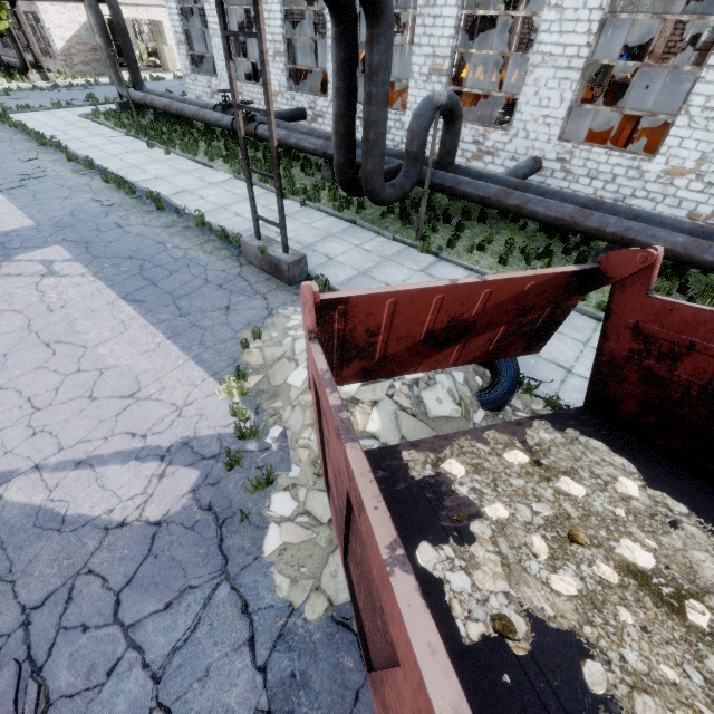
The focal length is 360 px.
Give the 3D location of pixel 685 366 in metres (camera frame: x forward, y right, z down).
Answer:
(2.96, 2.72, 0.08)

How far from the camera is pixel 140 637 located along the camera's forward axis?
353 cm

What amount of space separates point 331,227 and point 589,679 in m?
10.7

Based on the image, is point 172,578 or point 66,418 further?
point 66,418

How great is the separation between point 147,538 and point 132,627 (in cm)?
89

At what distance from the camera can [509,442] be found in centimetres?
350

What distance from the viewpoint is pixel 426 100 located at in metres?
9.34

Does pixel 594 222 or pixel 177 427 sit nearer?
pixel 177 427

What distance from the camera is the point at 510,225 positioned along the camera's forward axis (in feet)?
36.6

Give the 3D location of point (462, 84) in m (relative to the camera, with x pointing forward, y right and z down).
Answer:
(16.08, 4.75, -12.28)

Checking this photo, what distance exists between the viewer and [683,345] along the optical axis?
9.68 feet

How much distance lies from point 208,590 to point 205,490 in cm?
120

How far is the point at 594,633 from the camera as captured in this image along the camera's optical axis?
1.97m

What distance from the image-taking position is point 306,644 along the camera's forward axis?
3.51m

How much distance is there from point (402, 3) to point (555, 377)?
85.8 metres

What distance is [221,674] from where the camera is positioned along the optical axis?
11.0ft

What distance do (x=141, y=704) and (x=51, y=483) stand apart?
2923 mm

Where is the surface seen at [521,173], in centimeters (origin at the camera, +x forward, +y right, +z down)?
(1142, 526, -587)

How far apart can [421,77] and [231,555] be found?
16.6 m

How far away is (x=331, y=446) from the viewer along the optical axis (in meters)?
2.02

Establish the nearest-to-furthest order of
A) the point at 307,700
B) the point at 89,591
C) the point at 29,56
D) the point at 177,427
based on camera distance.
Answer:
the point at 307,700 → the point at 89,591 → the point at 177,427 → the point at 29,56

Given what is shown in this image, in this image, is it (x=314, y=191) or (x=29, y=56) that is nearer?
(x=314, y=191)

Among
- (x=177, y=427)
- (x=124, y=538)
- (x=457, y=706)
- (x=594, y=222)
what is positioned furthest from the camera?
(x=594, y=222)
